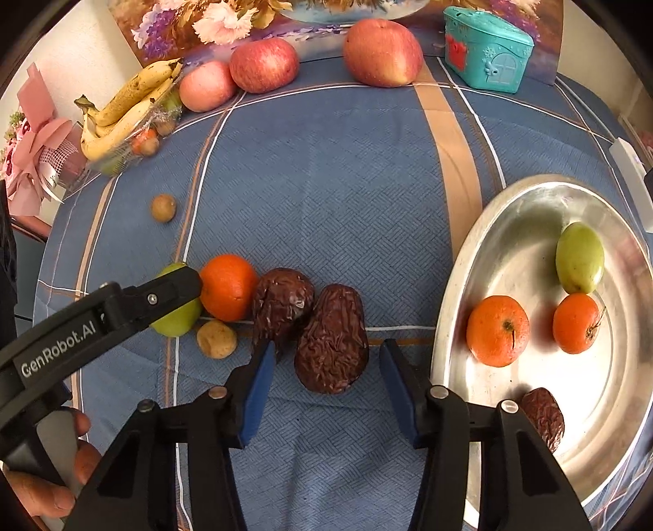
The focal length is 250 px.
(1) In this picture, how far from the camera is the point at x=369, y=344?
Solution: 13.2cm
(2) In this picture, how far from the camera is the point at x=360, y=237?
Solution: 14.5cm
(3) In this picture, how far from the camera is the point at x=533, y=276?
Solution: 11.8cm
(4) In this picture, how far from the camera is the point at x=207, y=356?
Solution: 13.7cm
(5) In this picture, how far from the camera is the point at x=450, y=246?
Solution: 13.2cm
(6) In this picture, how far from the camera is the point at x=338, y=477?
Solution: 11.4cm
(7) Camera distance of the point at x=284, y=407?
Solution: 13.3cm
